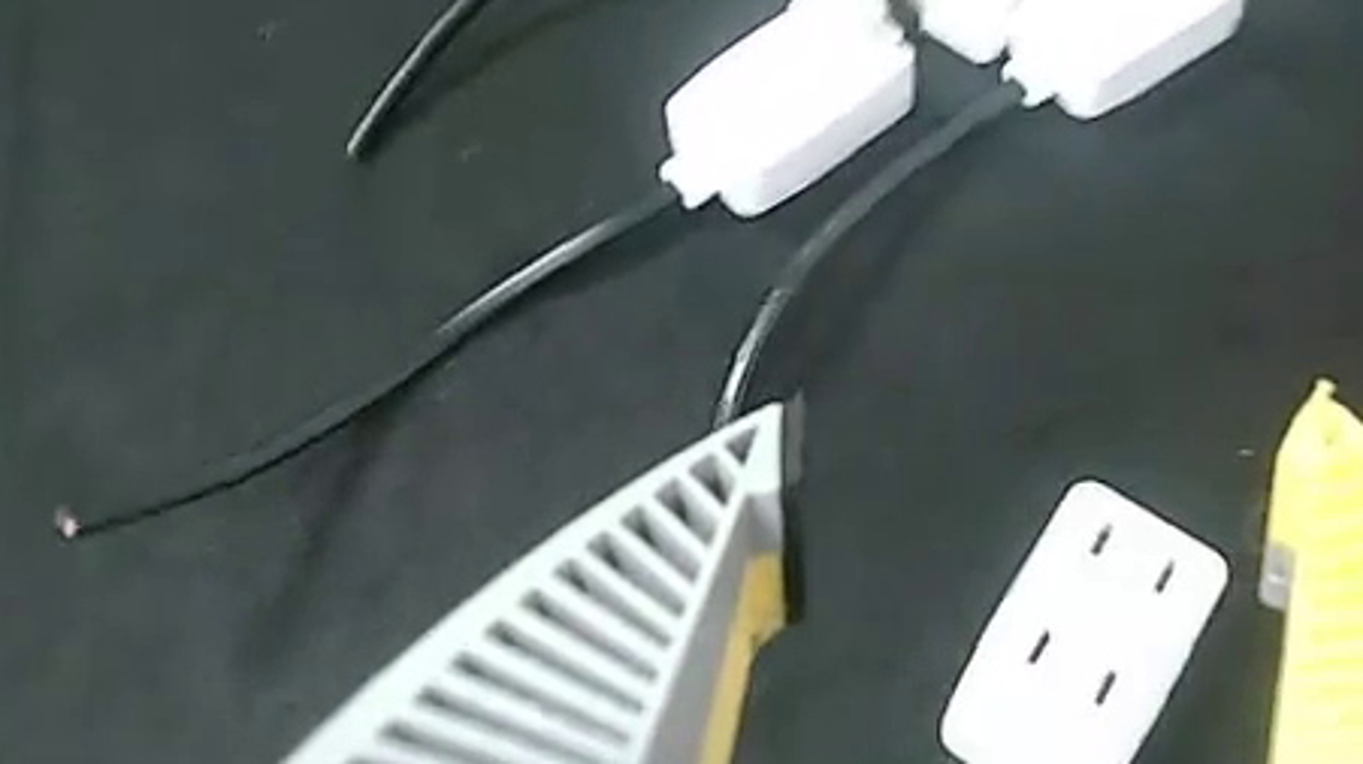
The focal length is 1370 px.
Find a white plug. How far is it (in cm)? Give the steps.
Pixel: (1074, 665)
Endpoints: (987, 625), (1155, 720)
Span in pixels = √((1155 - 987)² + (720 - 625)²) = 193 px
Actual span ≈ 2.9 cm
Depth = focal length · actual span / span in pixels = 1370 · 2.9 / 193 = 20.6 cm
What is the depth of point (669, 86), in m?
0.299
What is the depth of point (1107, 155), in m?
0.294
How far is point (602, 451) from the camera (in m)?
0.253
